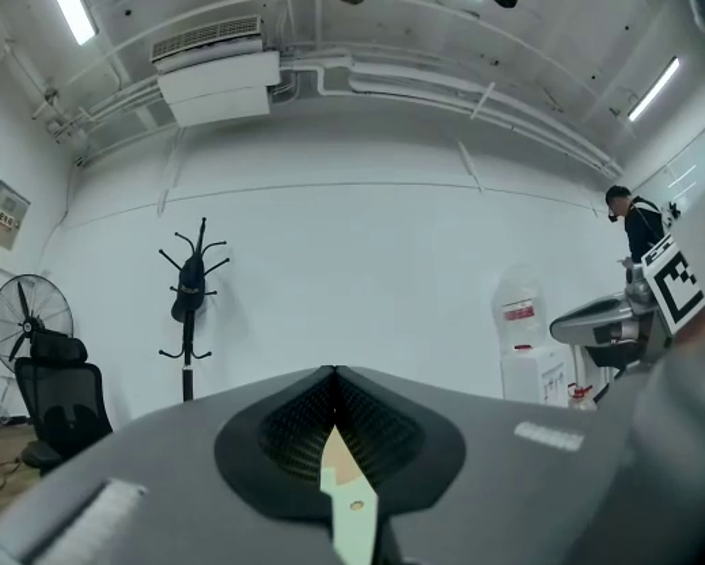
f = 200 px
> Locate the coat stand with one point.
(189, 294)
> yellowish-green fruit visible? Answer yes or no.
No
